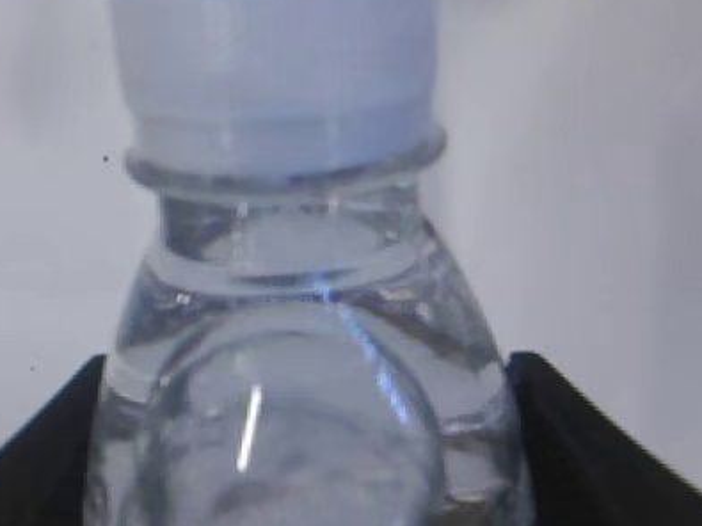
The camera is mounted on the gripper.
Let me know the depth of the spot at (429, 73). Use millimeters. Around 252 millimeters
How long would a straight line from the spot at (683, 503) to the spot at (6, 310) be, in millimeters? Around 239 millimeters
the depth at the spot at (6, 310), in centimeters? Around 27.7 centimeters
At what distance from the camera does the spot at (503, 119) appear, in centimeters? Around 25.4 centimeters
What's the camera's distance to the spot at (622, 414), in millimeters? Around 278 millimeters
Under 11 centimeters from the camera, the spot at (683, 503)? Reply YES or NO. YES
